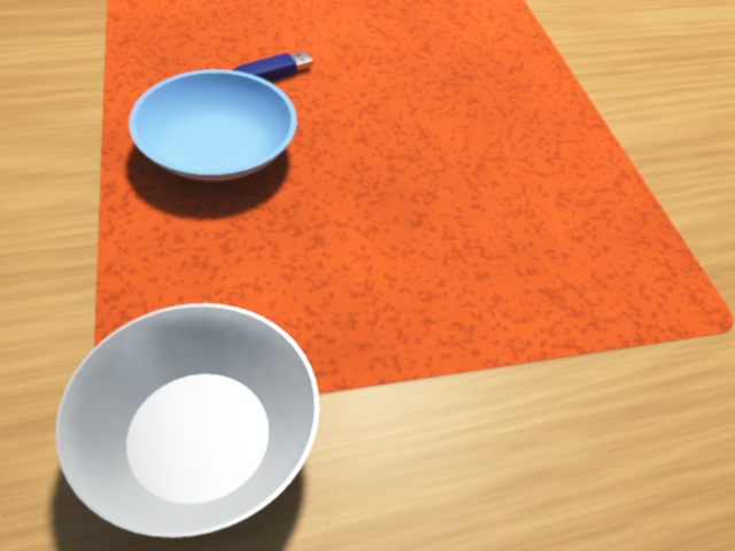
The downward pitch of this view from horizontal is 51°.
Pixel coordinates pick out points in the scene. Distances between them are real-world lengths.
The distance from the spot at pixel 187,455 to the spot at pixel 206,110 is 21.2 cm.
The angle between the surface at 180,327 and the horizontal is 55°.
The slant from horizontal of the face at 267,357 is 51°.
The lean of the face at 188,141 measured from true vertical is 90°.
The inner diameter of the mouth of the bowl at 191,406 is 9.2 cm.
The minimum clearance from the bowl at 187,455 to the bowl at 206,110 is 8.6 cm.
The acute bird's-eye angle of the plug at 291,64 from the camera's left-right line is 32°.
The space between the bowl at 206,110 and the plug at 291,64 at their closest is 1.7 cm.
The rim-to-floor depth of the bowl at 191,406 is 2.4 cm.
